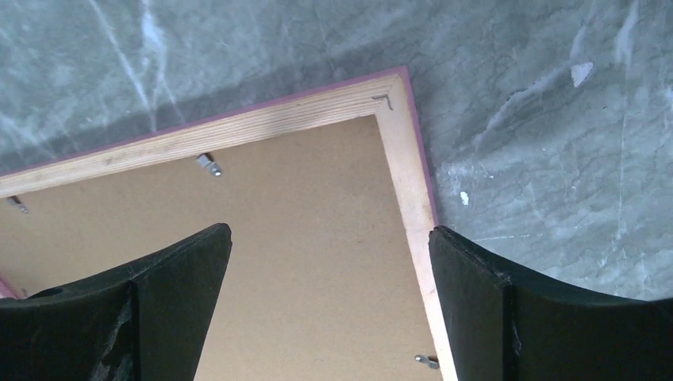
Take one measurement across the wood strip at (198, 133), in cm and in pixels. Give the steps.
Physical size ≈ 1.6 cm
Opposite edges: (196, 124), (203, 151)
Apparent size = sqrt((203 - 196)^2 + (151 - 124)^2) = 28 px
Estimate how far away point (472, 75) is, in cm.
15.2
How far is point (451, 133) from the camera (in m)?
0.167
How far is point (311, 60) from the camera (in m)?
0.167
